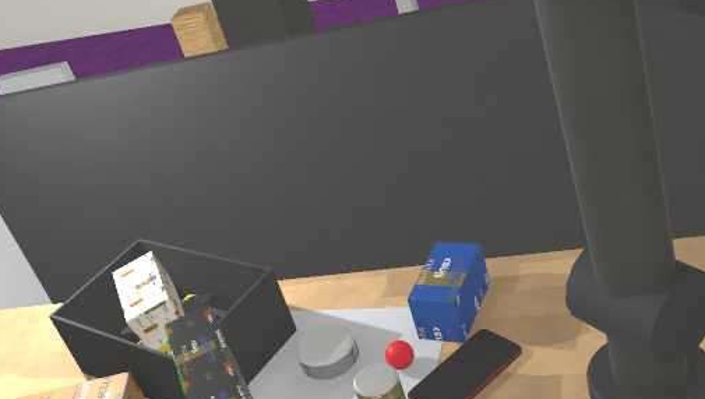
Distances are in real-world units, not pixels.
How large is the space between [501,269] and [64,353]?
727mm

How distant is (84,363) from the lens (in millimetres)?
1338

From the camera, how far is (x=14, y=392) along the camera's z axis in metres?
1.372

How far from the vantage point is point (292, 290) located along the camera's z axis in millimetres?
1401

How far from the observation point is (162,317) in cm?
123.0

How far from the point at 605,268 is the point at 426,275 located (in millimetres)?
346

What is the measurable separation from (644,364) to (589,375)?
0.288 ft

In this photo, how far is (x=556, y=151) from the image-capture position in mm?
1560

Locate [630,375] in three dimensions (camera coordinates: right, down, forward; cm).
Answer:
(31.2, 19.9, 98.7)

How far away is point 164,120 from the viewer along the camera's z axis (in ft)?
5.460

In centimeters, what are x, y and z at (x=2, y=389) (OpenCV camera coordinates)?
(-57.0, 31.0, 138.7)

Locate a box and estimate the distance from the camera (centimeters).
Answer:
(148, 299), 123.0 centimeters

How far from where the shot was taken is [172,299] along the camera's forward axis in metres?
1.249

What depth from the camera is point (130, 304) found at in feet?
4.052
